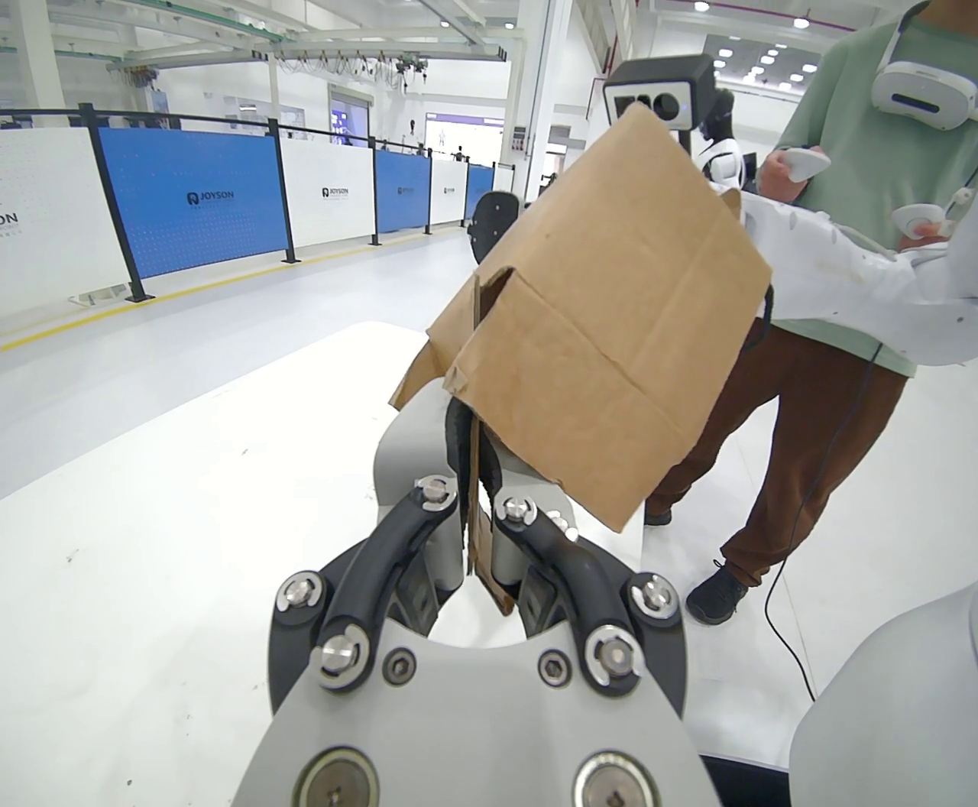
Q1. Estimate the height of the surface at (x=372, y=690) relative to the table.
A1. 23.8 cm

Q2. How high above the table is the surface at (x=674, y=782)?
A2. 24.3 cm

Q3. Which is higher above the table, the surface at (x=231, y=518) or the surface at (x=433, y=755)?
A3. The surface at (x=433, y=755)

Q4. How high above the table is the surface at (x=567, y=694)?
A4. 24.1 cm

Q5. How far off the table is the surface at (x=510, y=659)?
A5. 24.0 cm

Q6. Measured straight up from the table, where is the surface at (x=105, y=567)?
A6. 0.0 cm

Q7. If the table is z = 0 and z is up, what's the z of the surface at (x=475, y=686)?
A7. 24.0 cm

